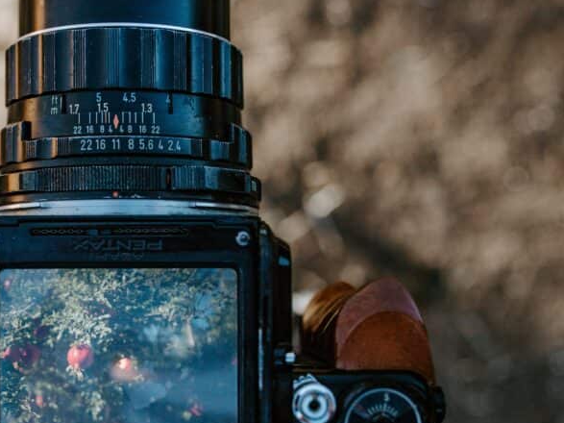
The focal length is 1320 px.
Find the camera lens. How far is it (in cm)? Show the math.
Position in the image: (123, 92)
Endpoints: (7, 85), (241, 102)
Size in pixels = √((241 − 7)² + (102 − 85)²) = 235 px
Actual size ≈ 7.4 cm
Depth = focal length × actual size ÷ size in pixels = 1320 × 7.4 ÷ 235 = 41.6 cm
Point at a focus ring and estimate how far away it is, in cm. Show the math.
Position in the image: (122, 62)
Endpoints: (6, 62), (240, 64)
Size in pixels = √((240 − 6)² + (64 − 62)²) = 234 px
Actual size ≈ 7.3 cm
Depth = focal length × actual size ÷ size in pixels = 1320 × 7.3 ÷ 234 = 41.2 cm
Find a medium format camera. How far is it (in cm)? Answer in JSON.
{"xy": [127, 305], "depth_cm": 39.7}
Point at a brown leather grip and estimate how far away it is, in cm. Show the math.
Position in the image: (367, 329)
Endpoints: (305, 314), (429, 342)
Size in pixels = √((429 − 305)² + (342 − 314)²) = 127 px
Actual size ≈ 4.1 cm
Depth = focal length × actual size ÷ size in pixels = 1320 × 4.1 ÷ 127 = 42.6 cm
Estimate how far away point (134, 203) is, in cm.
41.3
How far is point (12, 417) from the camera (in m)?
0.398
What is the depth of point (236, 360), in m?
0.397
